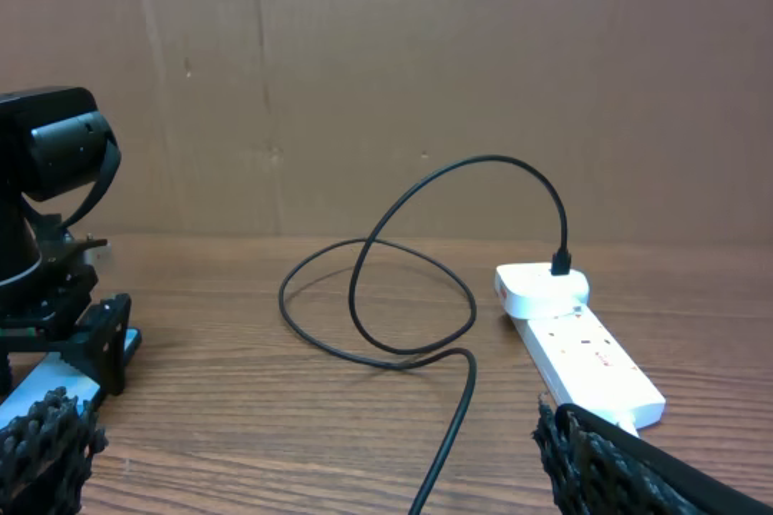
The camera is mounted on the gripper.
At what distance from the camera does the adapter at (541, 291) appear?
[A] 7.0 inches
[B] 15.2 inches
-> [B] 15.2 inches
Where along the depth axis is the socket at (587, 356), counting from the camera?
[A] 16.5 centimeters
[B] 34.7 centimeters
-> [B] 34.7 centimeters
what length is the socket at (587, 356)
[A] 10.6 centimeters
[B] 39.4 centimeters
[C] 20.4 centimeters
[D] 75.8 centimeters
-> [A] 10.6 centimeters
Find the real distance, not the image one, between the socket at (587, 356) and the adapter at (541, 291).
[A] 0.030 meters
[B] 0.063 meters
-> [B] 0.063 meters
